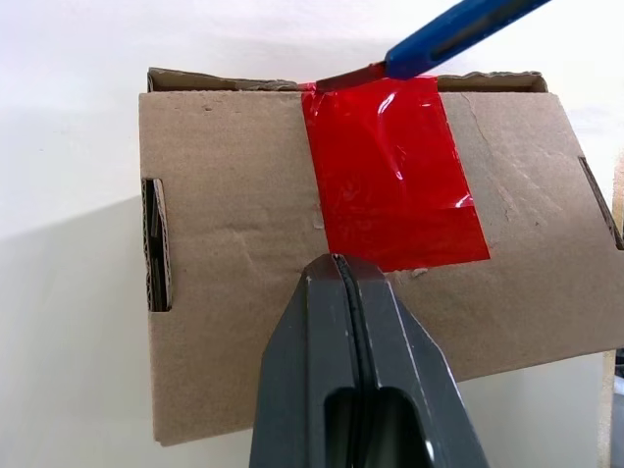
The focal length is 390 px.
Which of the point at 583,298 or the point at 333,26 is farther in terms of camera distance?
the point at 333,26

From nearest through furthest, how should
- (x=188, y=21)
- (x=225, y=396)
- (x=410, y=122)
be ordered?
1. (x=225, y=396)
2. (x=410, y=122)
3. (x=188, y=21)

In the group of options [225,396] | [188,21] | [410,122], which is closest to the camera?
[225,396]

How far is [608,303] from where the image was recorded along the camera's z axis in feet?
0.370

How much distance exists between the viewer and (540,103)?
135mm

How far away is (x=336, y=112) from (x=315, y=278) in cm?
5.6

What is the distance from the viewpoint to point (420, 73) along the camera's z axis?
113 mm

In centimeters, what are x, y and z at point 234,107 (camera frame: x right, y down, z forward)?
(-2.2, -3.6, 11.1)

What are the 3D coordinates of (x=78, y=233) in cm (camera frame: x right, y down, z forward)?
(-8.3, 0.0, 13.7)

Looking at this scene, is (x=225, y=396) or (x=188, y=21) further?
(x=188, y=21)

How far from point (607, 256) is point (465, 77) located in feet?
0.243

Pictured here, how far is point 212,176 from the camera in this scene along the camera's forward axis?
0.103 meters

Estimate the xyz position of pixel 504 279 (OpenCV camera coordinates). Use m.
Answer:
(0.054, 0.013, 0.108)

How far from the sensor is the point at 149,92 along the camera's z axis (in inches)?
4.24

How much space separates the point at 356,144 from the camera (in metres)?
0.114

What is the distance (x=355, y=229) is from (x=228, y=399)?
0.174ft

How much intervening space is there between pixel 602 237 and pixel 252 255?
10.9 centimetres

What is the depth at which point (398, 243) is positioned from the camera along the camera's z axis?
0.106 meters

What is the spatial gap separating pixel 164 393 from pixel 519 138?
5.10 inches

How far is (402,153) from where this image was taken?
4.56 inches

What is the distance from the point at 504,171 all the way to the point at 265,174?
0.076m

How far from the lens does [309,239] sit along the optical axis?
102 millimetres

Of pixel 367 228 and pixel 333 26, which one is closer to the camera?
pixel 367 228
